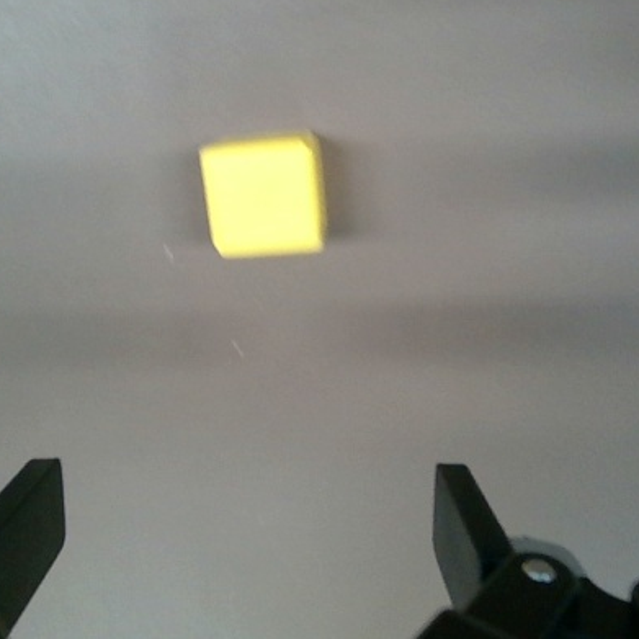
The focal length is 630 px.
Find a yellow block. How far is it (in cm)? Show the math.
Position in the image: (265, 190)
Endpoints: (207, 201), (323, 191)
Span in pixels = √((323 − 207)² + (201 − 191)²) = 116 px
True span ≈ 5.3 cm
Distance = focal length × true span / span in pixels = 630 × 5.3 / 116 = 28.8 cm
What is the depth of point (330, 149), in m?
0.332
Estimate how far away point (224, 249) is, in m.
0.295
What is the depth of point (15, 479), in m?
0.137
